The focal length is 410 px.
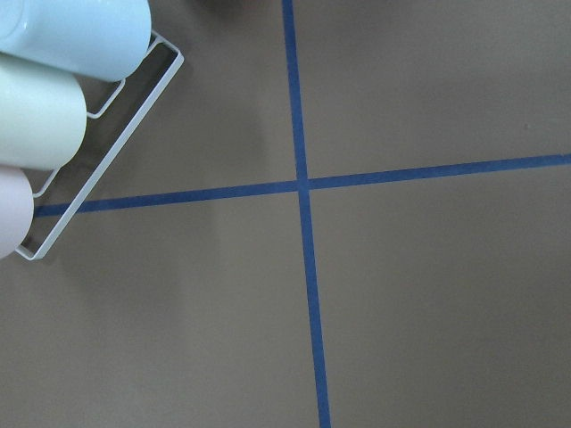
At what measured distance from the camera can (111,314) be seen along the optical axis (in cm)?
37.8

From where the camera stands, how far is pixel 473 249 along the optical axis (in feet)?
1.237

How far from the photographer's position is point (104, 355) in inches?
14.79

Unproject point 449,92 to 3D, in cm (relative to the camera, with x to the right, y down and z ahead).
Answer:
(15.2, -11.6, 38.5)

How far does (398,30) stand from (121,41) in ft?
0.836

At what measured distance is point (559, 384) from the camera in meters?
0.369

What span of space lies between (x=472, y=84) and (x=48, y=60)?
0.345 metres

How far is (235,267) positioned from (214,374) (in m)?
0.098

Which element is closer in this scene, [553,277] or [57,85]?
[57,85]

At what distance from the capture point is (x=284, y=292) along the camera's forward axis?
377 millimetres

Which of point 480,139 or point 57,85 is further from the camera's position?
point 480,139

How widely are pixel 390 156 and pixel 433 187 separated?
48 millimetres

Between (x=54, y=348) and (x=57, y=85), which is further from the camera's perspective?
(x=54, y=348)

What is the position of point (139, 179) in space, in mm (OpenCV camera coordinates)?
(-135, -34, 384)

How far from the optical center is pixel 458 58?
38.7cm

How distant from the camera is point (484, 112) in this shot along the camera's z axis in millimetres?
384

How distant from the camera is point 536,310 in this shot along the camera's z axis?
0.373 m

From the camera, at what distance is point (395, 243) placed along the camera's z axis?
378 millimetres

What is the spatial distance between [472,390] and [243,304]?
0.219 m

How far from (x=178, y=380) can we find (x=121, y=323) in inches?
2.88

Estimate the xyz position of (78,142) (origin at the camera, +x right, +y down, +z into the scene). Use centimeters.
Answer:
(-13.4, -4.8, 26.8)
